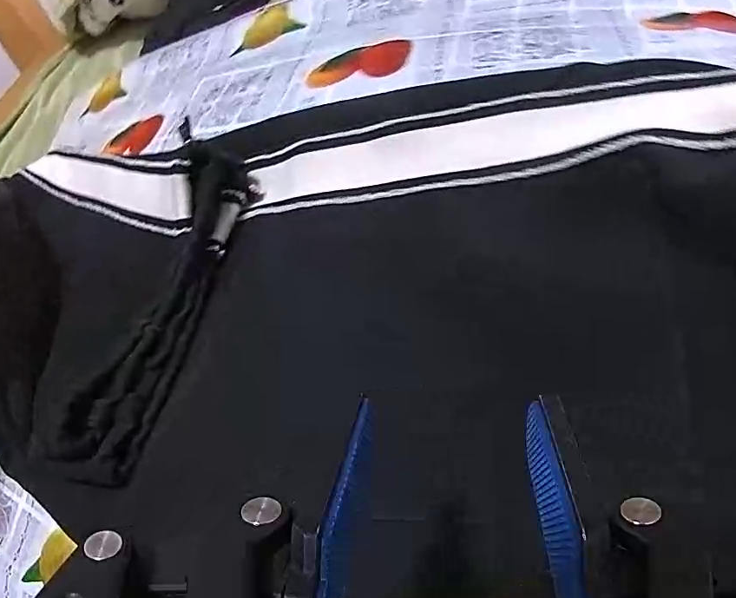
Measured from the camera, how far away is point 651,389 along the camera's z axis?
6.64 inches

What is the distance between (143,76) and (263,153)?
13.17 inches

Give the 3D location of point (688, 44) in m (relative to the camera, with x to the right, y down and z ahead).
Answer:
(0.196, -0.160, 0.264)

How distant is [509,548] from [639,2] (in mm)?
368

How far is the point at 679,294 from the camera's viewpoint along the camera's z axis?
0.18 meters

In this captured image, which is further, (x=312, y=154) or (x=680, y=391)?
(x=312, y=154)

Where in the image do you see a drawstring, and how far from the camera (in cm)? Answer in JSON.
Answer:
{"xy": [205, 222], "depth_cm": 30.4}

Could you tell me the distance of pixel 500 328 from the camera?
20.5 cm

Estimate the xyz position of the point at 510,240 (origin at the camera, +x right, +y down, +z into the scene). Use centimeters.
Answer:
(6.0, -2.5, 22.0)

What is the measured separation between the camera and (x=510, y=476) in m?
0.17

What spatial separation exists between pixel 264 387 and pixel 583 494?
0.589 ft

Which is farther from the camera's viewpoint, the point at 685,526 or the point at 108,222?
the point at 108,222

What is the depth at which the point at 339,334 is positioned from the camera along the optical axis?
0.770 feet

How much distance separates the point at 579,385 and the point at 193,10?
23.98 inches

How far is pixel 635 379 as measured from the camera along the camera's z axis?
0.567 ft

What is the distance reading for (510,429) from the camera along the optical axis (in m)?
0.18

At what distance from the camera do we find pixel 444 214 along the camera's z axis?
0.24 meters

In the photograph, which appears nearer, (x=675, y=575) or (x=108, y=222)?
(x=675, y=575)
